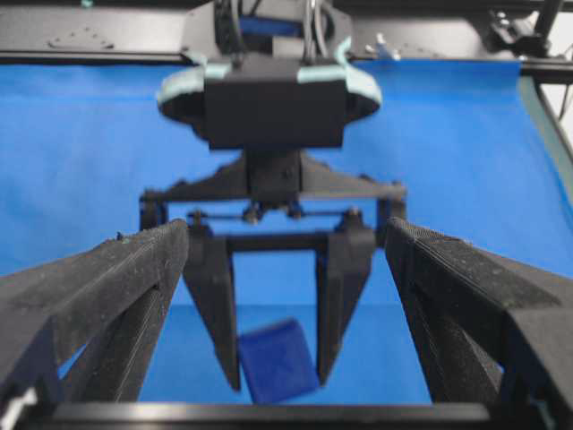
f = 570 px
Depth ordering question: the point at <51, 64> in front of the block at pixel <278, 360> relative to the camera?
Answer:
no
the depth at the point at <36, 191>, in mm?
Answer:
approx. 522 mm
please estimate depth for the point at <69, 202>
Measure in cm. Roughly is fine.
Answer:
approx. 51 cm
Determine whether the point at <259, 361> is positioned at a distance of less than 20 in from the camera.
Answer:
yes
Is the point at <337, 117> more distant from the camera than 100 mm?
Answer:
yes
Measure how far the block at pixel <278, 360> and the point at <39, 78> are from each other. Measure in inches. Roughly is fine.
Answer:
approx. 19 in
